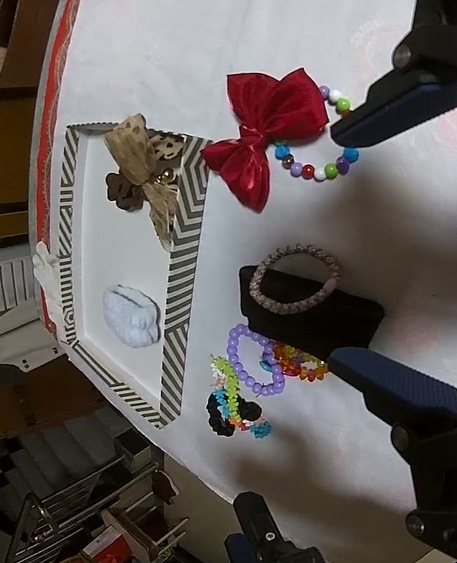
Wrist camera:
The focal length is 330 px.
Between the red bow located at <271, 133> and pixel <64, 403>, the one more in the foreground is the red bow located at <271, 133>.
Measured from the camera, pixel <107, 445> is 219.4 centimetres away.
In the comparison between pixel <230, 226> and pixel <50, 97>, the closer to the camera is pixel <230, 226>.
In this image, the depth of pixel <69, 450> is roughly 224.0 centimetres.
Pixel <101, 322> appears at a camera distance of 45.6 centimetres.
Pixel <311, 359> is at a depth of 25.4 centimetres.
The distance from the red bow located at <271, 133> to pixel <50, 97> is 46.9 centimetres.
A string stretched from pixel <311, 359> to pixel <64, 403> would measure 115.2 centimetres.
